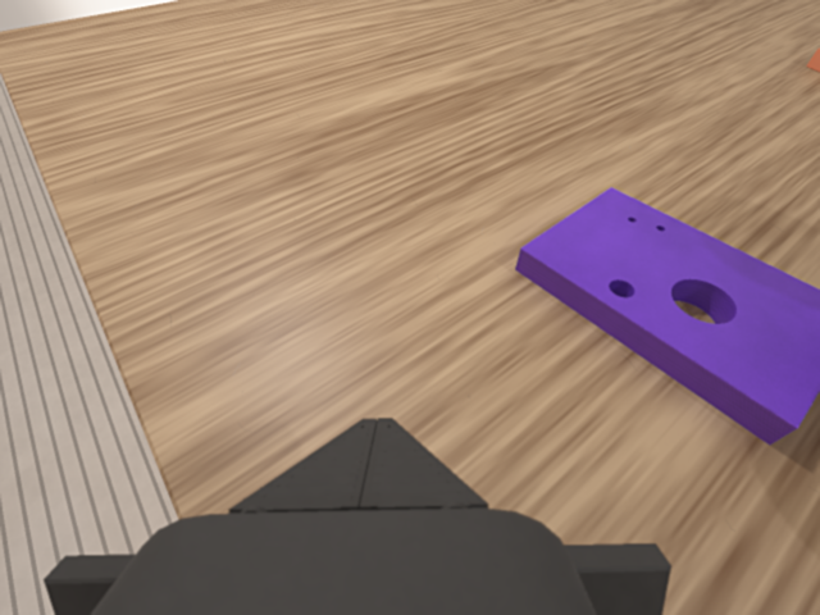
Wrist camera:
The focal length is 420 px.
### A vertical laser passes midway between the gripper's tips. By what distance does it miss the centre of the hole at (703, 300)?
About 17.7 cm.

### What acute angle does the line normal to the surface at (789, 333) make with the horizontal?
About 90°.

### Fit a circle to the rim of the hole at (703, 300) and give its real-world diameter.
About 3.0 cm.

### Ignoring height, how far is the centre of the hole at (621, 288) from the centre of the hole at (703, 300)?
About 3.9 cm.

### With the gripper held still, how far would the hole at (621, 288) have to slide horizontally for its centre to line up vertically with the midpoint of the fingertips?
About 15.0 cm.

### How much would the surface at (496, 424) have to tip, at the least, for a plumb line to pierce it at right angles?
About 0°.

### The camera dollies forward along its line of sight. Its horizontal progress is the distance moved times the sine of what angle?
About 40°.

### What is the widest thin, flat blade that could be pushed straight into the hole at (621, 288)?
About 1.3 cm.

